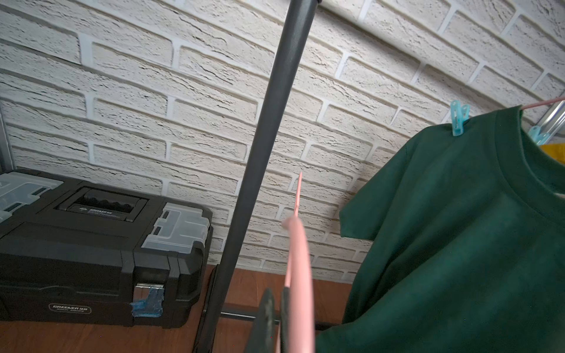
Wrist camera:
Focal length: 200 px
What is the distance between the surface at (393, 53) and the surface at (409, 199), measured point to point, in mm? 286 mm
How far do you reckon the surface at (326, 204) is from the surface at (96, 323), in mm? 559 mm
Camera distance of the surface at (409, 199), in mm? 360 mm
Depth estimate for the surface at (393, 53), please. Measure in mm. 414 mm
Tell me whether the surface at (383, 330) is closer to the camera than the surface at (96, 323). yes
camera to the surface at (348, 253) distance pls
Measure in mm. 677 mm
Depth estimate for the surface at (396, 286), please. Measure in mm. 313 mm
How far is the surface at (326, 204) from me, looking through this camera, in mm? 576 mm
